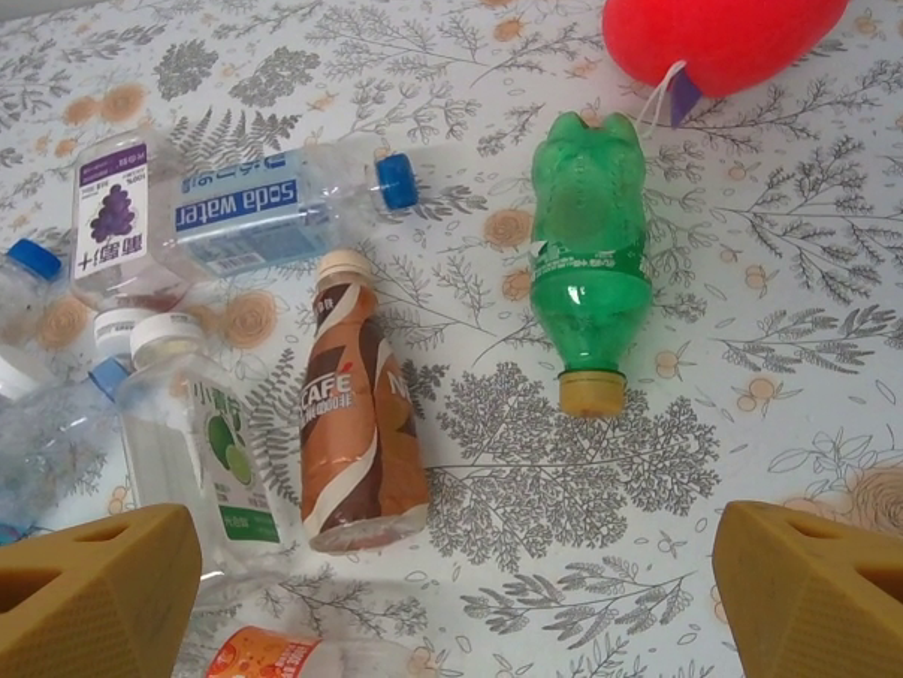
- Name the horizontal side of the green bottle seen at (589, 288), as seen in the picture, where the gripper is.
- Left
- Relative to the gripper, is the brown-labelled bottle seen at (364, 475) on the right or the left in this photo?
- Left
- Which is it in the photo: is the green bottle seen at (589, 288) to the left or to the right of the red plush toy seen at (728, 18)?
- Left
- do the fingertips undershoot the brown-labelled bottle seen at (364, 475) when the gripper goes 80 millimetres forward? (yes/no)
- Yes
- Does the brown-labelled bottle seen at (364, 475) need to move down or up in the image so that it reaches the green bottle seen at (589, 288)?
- Up
